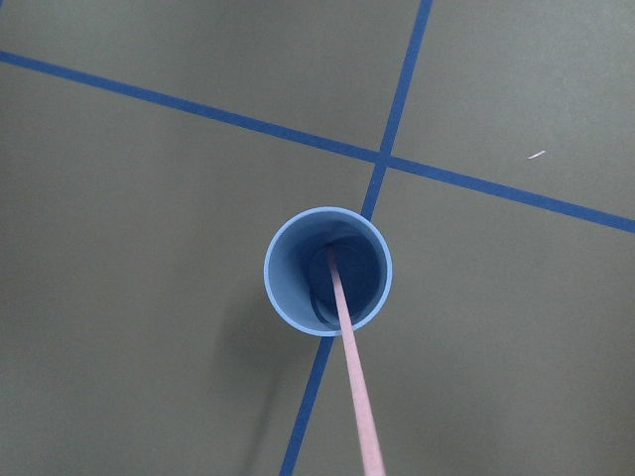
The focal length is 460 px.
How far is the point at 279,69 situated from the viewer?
1.337 ft

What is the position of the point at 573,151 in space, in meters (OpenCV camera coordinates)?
(0.209, -0.070, 0.376)

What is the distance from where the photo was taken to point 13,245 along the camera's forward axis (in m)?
0.42

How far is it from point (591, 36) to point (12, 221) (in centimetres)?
53.4

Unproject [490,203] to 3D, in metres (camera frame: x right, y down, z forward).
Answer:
(0.142, -0.027, 0.379)

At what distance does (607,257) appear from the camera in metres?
0.37

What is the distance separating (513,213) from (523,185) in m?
0.03

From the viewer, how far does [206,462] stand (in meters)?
0.38

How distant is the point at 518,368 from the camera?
1.198 ft

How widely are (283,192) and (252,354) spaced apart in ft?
0.46

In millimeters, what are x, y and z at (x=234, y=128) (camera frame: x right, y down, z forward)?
(-74, -96, 407)

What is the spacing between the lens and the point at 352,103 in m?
0.40

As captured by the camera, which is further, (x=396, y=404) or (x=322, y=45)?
(x=322, y=45)

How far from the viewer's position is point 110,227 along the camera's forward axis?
0.41 meters

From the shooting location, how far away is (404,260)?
1.253ft

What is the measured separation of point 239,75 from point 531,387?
1.178ft

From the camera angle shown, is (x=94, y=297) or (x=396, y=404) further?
(x=94, y=297)

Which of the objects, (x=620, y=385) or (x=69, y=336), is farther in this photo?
(x=69, y=336)

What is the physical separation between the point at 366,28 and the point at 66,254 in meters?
0.33

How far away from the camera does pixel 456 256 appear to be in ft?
1.24

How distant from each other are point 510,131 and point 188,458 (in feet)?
1.26
